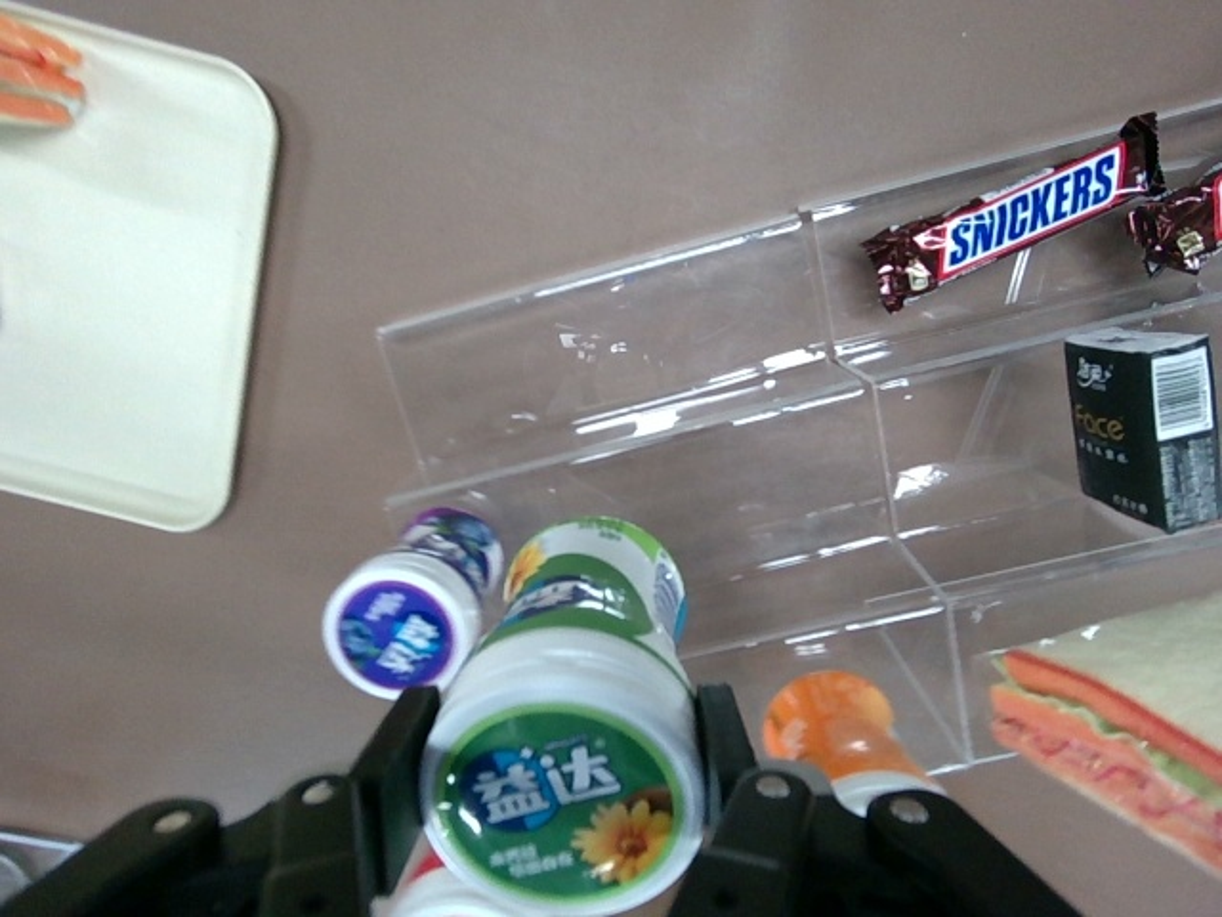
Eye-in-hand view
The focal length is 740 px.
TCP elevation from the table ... 0.281 m.
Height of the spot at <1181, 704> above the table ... 0.203 m.
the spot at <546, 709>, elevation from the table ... 0.305 m.
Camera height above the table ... 0.420 m.
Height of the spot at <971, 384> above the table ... 0.000 m.
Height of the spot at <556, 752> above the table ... 0.305 m.
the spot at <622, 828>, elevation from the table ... 0.305 m.
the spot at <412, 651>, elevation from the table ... 0.170 m.
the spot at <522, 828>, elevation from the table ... 0.305 m.
